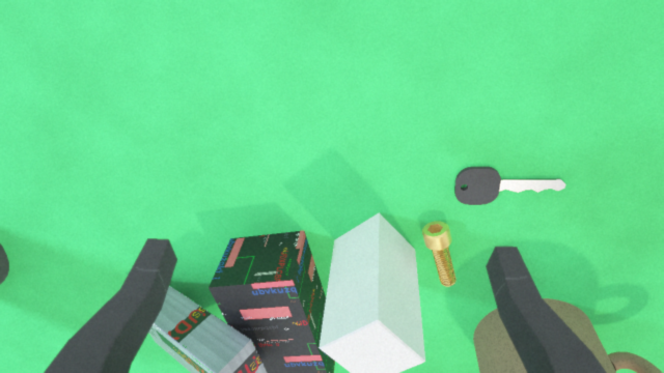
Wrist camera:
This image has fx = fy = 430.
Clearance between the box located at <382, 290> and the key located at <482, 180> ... 1.6 inches
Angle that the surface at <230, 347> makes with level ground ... 90°
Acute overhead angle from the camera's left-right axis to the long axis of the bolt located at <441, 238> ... 72°
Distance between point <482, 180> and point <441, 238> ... 1.5 inches
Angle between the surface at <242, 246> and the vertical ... 0°
